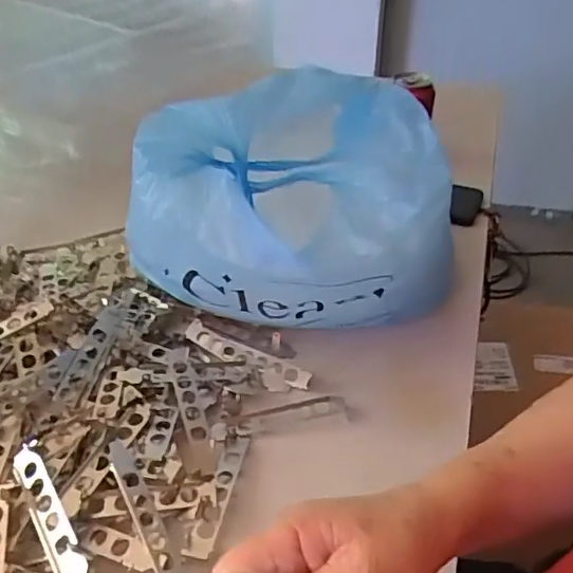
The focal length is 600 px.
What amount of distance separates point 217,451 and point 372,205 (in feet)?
0.79

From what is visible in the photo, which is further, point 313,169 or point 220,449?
point 313,169

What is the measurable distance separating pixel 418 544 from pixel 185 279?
0.29 meters

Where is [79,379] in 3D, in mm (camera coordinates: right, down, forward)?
(-178, 80, 521)

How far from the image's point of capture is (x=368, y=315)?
0.56m

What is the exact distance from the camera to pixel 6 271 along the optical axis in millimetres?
631

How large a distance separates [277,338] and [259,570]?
0.30 metres

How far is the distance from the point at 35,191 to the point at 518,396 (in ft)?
2.68

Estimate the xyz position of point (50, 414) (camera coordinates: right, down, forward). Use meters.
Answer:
(-0.193, 0.105, 0.494)

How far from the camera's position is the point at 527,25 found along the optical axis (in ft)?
2.94

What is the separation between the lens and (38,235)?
0.76 m

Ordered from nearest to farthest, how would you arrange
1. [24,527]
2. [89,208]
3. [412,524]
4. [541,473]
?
[412,524]
[541,473]
[24,527]
[89,208]

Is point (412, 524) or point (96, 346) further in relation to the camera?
point (96, 346)

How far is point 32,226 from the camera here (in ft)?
2.48

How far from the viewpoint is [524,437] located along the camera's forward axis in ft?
1.27

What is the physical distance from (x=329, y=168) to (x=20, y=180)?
0.45m

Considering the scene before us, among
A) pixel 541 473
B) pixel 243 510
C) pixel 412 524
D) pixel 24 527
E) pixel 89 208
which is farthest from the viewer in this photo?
pixel 89 208

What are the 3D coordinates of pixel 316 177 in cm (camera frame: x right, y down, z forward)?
(2.7, -10.0, 55.0)

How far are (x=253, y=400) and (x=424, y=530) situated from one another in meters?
0.23

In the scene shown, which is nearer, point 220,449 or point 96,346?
point 220,449

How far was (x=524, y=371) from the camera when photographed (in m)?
1.07

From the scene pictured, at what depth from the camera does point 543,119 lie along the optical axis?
3.968 ft

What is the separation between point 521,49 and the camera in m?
0.92
